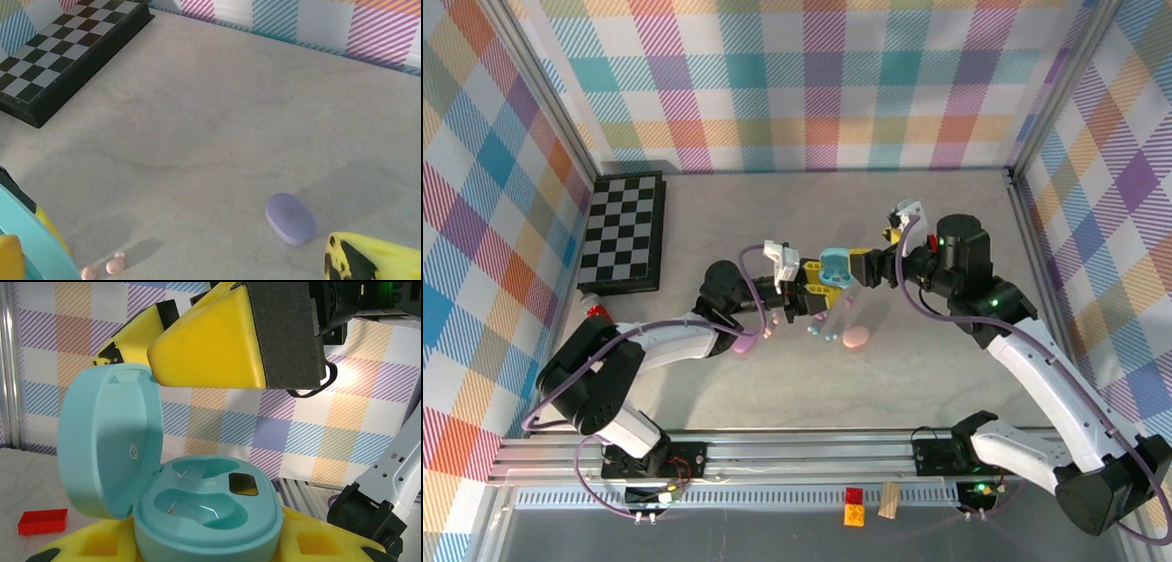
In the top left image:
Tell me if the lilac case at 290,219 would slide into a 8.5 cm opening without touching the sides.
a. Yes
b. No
a. Yes

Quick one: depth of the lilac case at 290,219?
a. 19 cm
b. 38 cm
b. 38 cm

